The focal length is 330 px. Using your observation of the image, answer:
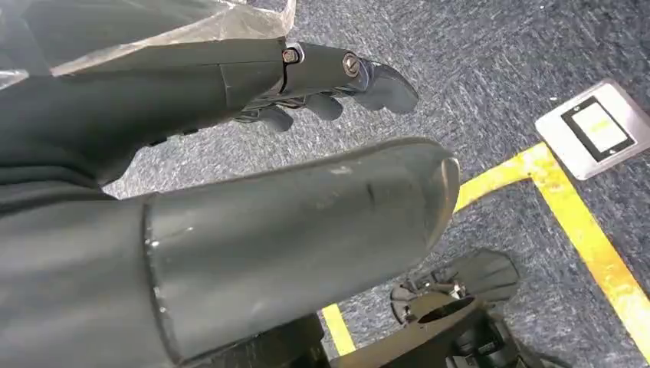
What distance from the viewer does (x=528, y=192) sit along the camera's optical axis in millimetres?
515

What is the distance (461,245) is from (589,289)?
0.18 meters

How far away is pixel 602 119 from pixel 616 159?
61mm

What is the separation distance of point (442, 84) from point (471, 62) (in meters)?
0.06

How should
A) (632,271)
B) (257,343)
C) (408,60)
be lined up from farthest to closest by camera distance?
(408,60)
(632,271)
(257,343)

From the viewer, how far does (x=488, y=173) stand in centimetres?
54.3

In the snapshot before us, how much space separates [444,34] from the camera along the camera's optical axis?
585 mm

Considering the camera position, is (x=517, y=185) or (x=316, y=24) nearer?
(x=517, y=185)

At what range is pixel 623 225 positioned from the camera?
0.46m

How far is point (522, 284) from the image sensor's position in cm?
51.3

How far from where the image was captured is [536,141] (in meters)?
0.51

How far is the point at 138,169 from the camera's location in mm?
985

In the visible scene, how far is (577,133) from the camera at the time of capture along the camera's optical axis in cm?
48.5

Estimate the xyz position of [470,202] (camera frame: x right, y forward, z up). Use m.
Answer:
(0.237, 0.556, -0.028)

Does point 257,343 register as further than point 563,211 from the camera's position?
No

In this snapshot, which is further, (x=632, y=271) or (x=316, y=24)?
(x=316, y=24)

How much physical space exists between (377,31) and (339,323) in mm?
594

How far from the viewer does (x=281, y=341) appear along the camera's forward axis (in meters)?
0.14

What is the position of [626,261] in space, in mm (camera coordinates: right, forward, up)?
(414, 455, -107)

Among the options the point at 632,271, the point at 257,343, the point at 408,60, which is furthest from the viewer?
the point at 408,60

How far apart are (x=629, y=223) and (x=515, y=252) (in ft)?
0.49

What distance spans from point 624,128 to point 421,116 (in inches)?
11.39

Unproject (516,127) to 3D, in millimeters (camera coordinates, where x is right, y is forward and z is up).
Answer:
(299, 526, 94)
